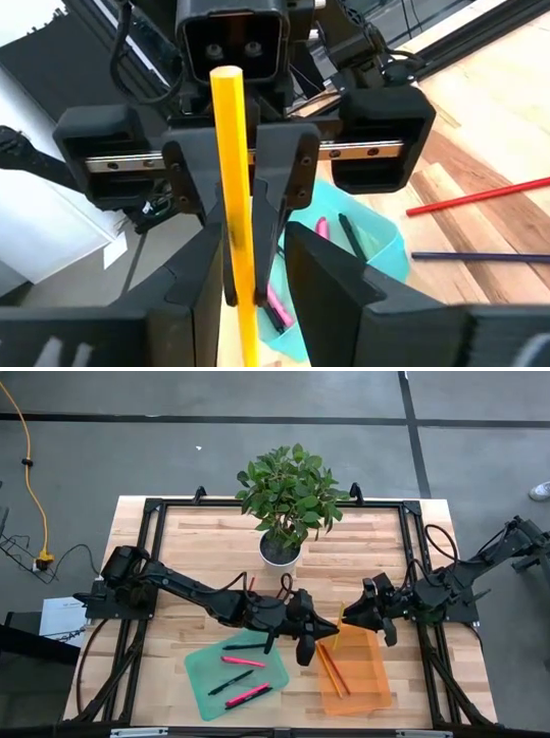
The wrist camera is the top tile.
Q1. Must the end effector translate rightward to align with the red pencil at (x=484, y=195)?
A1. Yes

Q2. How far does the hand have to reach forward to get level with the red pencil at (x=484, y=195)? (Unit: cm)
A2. 26.4 cm

